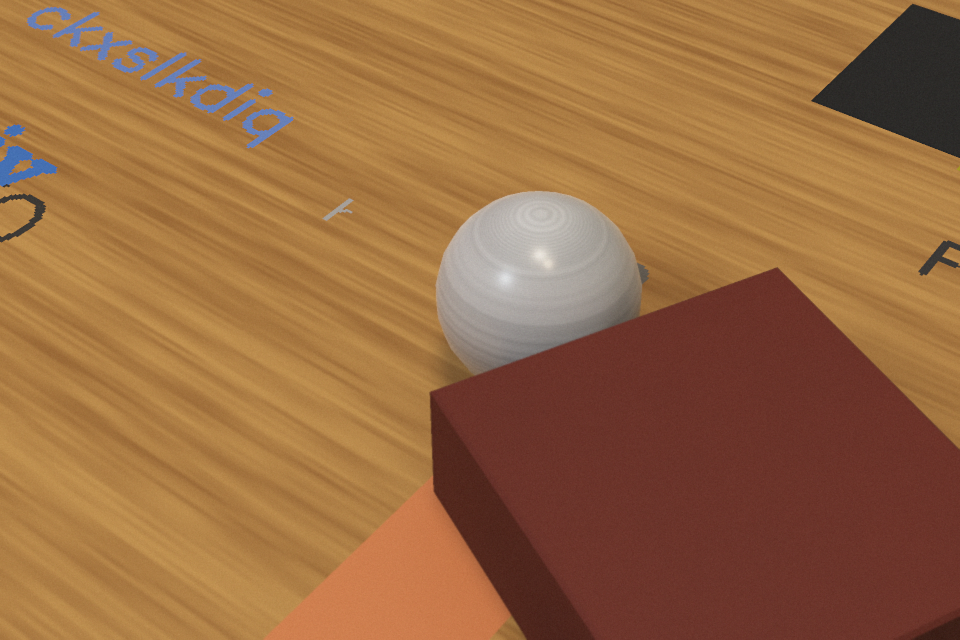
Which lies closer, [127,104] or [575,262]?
[575,262]

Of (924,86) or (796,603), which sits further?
(924,86)

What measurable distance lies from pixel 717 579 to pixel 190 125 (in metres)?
0.194

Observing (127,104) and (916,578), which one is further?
(127,104)

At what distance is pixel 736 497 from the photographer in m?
0.238

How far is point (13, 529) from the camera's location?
270 mm

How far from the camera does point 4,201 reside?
341 millimetres

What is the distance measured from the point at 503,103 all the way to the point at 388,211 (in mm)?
50

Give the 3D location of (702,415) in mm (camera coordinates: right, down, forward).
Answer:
(38, 16, 252)

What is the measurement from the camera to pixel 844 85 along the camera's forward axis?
37.4 cm

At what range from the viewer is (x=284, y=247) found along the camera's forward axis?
328mm

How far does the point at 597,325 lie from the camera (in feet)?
0.888

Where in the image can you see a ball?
(533, 278)

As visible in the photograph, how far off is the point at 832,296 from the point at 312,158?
125mm

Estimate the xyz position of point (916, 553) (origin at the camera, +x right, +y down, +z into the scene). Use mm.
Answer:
(68, 36, 230)

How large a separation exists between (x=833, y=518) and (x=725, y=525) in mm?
17

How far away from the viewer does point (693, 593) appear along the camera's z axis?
0.225 metres

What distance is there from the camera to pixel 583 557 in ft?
0.753
